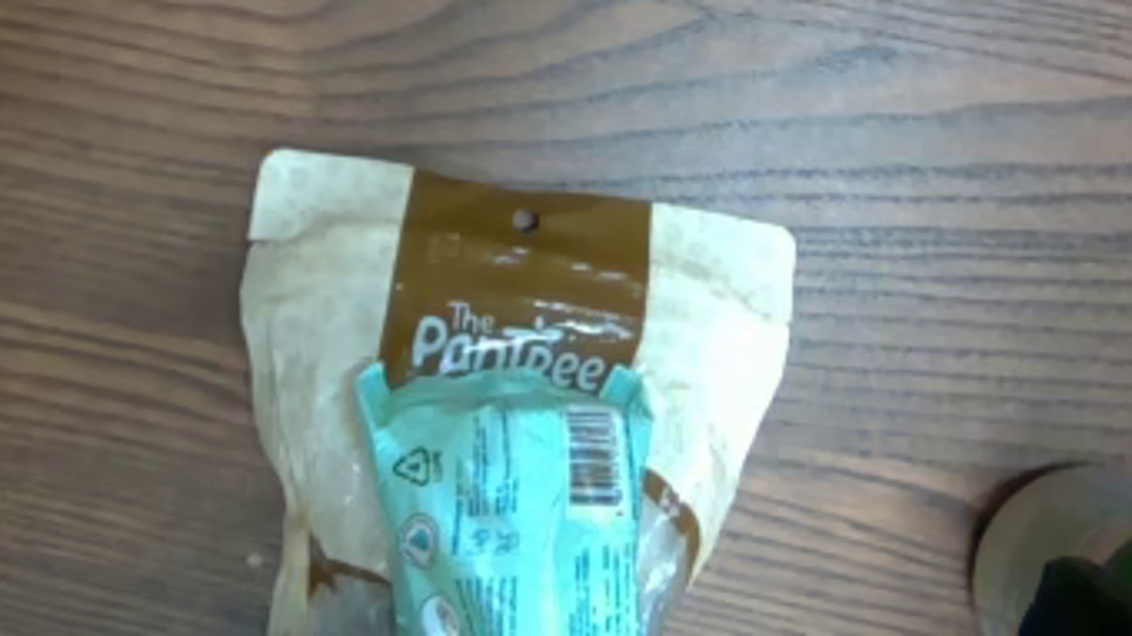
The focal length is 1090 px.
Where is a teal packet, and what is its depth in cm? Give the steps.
Position in the image: (511, 454)
Edge pixels: (392, 595), (635, 589)
Size in the image = √((635 - 392)² + (595 - 589)²) = 243 px
Physical size ≈ 6.0 cm
Depth = focal length · physical size / size in the image = 1090 · 6.0 / 243 = 26.9 cm
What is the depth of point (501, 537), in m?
0.263
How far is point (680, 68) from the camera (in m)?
0.315
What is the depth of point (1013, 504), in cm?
30.3
